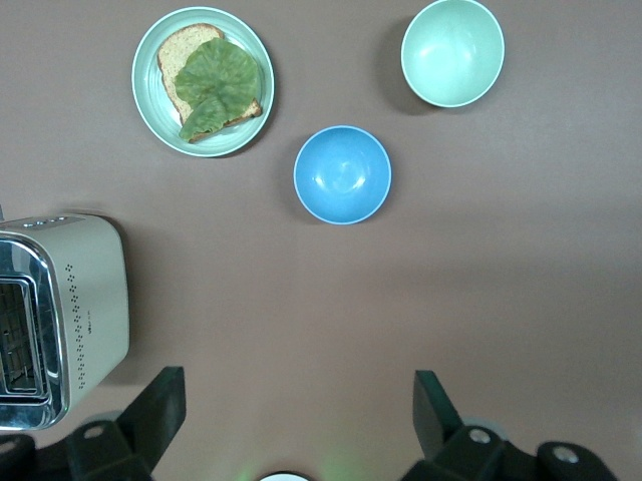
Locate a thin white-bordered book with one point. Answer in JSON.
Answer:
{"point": null}
Not the pixel distance, the real one: how far is pixel 609,448 from pixel 582,323, in cm? Answer in JSON.
Answer:
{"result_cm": 24.7}
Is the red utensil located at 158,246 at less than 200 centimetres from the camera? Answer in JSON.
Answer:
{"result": null}
distance camera pixel 190,63
[cm] Answer in JSON.
Answer:
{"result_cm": 53.2}
